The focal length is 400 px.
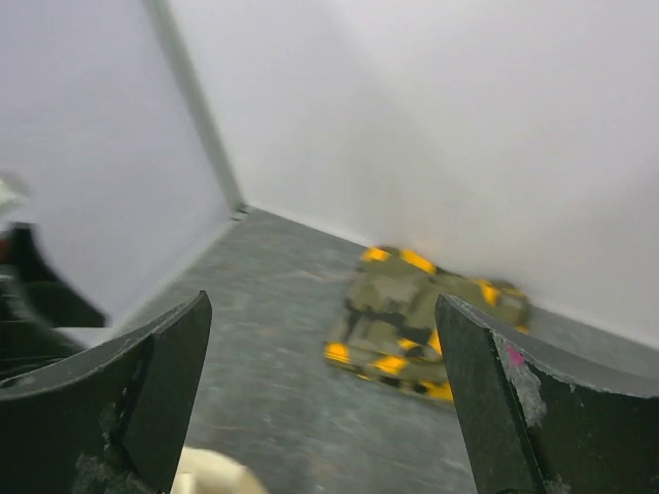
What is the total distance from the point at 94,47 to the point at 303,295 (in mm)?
558

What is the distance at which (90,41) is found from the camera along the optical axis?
65.7 cm

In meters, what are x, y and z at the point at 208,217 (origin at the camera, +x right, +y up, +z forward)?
(-0.293, 0.075, 0.989)

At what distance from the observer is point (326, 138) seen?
0.720 m

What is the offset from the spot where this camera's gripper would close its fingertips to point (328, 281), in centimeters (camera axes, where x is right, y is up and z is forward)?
(0.5, -4.5, 64.2)

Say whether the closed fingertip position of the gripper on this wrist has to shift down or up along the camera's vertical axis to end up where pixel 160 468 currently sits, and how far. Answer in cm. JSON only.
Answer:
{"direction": "down", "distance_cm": 3.7}

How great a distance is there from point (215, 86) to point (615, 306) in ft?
2.627

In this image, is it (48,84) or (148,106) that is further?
(148,106)

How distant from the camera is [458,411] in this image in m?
0.126

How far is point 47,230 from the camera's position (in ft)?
2.278

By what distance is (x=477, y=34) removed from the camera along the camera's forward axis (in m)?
0.472

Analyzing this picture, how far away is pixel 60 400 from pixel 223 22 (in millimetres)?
747

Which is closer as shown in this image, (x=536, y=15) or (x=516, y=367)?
(x=516, y=367)

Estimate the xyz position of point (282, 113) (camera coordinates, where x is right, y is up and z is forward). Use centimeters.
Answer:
(-8.3, 24.8, 74.2)

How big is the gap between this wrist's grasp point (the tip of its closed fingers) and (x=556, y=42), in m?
0.451

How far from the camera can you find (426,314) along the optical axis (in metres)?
0.654

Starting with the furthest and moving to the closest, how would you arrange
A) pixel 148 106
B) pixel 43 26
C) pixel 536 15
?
pixel 148 106 → pixel 43 26 → pixel 536 15

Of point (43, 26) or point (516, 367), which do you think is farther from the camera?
point (43, 26)

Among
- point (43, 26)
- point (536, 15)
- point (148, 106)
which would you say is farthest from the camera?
point (148, 106)

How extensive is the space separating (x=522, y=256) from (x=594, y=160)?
199 mm

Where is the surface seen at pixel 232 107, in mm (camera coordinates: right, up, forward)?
(-193, 285, 814)

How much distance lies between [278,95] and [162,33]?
25.6cm

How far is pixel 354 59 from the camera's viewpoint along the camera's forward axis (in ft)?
1.919

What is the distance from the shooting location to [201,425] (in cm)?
62.6

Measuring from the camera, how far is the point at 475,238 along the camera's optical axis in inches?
26.57

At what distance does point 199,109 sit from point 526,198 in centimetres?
65.8

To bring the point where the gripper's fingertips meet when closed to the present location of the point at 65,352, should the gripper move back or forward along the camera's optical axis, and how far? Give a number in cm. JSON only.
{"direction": "forward", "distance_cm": 16.8}
